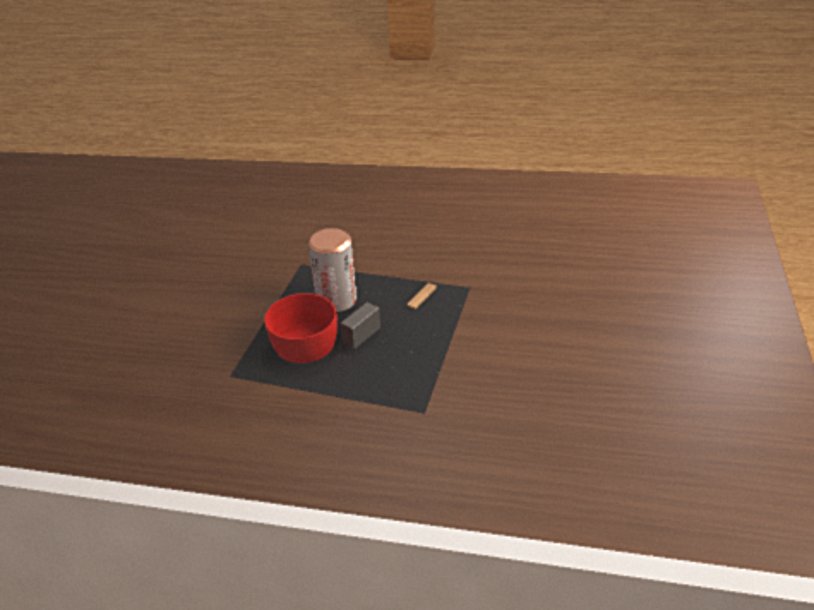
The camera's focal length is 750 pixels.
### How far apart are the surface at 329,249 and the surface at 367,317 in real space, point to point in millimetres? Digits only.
118

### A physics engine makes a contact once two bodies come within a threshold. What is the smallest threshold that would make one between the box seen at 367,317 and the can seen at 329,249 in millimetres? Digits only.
46

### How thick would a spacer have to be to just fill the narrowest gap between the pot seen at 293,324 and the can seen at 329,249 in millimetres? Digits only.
23

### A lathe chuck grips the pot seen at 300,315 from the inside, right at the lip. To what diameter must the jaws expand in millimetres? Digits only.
104

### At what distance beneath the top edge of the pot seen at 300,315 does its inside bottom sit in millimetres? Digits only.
52

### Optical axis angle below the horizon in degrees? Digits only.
38

